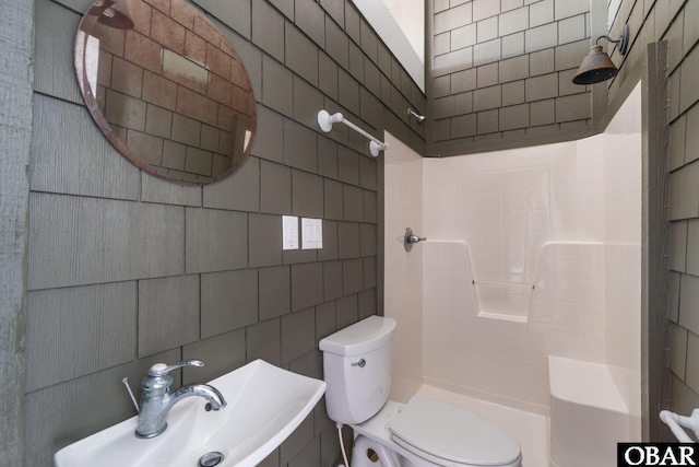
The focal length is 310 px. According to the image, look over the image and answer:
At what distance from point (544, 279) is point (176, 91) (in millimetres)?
2267

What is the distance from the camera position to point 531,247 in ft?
7.02

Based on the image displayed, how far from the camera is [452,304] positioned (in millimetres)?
2334

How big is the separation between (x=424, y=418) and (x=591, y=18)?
2.64 metres

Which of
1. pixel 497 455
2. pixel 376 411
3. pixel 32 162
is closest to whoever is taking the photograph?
pixel 32 162

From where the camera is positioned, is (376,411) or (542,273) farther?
(542,273)

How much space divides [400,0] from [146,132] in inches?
89.2

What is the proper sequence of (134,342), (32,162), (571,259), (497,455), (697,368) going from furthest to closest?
(571,259) > (497,455) > (697,368) > (134,342) > (32,162)

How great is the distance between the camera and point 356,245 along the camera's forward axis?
158 centimetres

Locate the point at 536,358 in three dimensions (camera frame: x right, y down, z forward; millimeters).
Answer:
(1253, 833, 2061)

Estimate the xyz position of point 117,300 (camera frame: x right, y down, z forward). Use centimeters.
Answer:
(-52, 15, 69)

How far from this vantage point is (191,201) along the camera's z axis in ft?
2.76

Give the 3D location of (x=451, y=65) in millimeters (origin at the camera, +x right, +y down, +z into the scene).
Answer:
(824, -1357, 2484)

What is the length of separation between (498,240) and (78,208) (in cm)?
231

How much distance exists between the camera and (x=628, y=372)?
4.55 feet

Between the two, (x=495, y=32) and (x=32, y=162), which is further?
(x=495, y=32)

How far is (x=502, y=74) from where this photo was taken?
7.57ft

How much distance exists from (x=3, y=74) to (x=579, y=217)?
256 cm

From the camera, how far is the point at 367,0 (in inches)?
66.1

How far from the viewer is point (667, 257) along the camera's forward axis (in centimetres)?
107

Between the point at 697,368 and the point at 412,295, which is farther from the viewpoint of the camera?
the point at 412,295

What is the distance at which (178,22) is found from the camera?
810mm

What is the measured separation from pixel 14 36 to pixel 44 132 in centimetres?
16
